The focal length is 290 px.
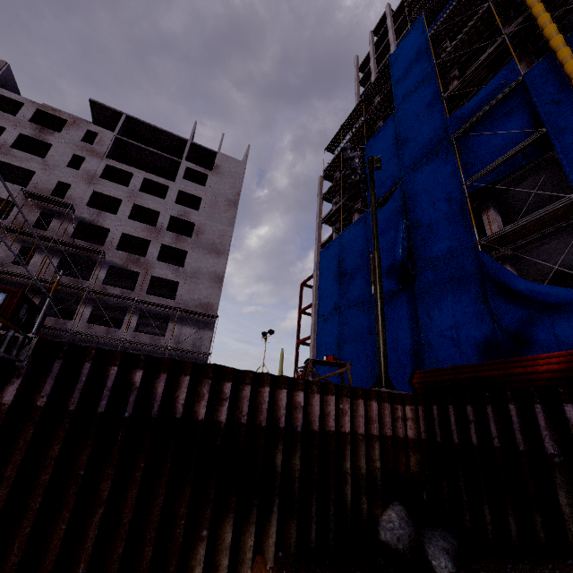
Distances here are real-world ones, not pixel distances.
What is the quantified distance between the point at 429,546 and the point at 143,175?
39246 millimetres

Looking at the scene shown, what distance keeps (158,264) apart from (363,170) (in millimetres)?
24565

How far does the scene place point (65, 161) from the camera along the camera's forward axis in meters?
30.8

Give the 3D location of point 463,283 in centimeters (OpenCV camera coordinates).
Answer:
(918, -16, 1488)

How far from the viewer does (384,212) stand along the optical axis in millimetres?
22062

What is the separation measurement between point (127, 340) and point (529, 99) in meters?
32.4

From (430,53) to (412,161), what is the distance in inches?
368

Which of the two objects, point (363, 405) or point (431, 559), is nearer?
point (431, 559)

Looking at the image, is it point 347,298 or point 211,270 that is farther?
point 211,270

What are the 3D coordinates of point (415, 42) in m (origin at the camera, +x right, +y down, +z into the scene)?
(11.09, -20.92, 24.56)

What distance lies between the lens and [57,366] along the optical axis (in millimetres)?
5684

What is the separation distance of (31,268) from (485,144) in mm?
36494

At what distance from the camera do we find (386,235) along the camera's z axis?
69.4 feet

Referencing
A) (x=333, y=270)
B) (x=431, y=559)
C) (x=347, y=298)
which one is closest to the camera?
(x=431, y=559)

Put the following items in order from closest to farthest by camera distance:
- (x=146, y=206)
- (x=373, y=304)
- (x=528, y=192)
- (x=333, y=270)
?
(x=528, y=192)
(x=373, y=304)
(x=333, y=270)
(x=146, y=206)

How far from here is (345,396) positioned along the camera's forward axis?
324 inches

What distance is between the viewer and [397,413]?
29.0ft

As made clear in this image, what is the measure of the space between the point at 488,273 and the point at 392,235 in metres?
7.88

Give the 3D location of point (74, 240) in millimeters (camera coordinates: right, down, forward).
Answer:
(-21052, -4584, 28484)

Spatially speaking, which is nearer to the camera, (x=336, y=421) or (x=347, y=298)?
(x=336, y=421)

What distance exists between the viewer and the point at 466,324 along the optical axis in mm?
14141

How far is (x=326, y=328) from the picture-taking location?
2616 cm

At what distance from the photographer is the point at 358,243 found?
81.5 ft
